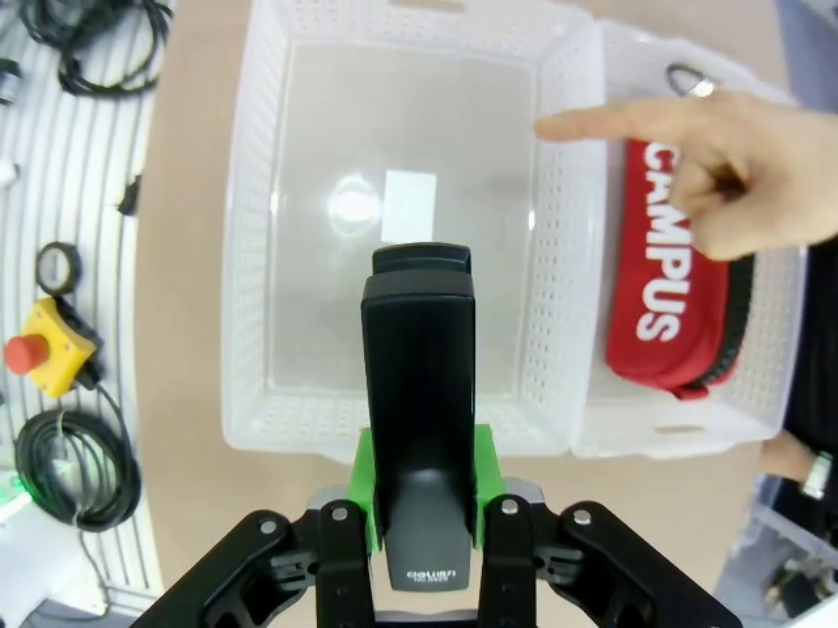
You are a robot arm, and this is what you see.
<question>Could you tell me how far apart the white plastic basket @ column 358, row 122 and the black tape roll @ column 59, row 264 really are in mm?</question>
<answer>about 358 mm</answer>
